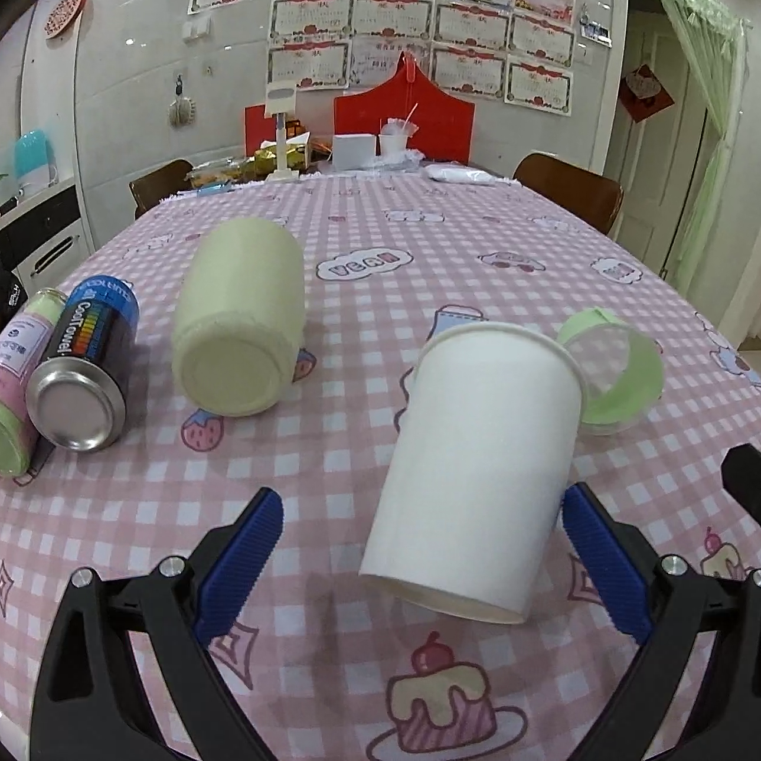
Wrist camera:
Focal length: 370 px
Query: How much is the distance from the white paper cup seen at column 477, row 466 to the bench seen at column 572, row 191? No need to be exact.
Result: 89 centimeters
Query: Which is closer to the camera if you compare the bench seen at column 572, row 191 and the white paper cup seen at column 477, row 466?
Result: The white paper cup
Query: How far are the pale green cylindrical container seen at column 241, row 325 and the light green plastic cup seen at column 616, row 378 from each other? No need to be exact.
Result: 21 centimeters
Query: Would a 10 centimeters slot accommodate the white paper cup seen at column 477, row 466 widthwise? Answer yes or no.
Result: Yes
Query: Which of the light green plastic cup seen at column 616, row 378 and the pale green cylindrical container seen at column 241, row 325 is at the front, depth-wise?
Result: The pale green cylindrical container
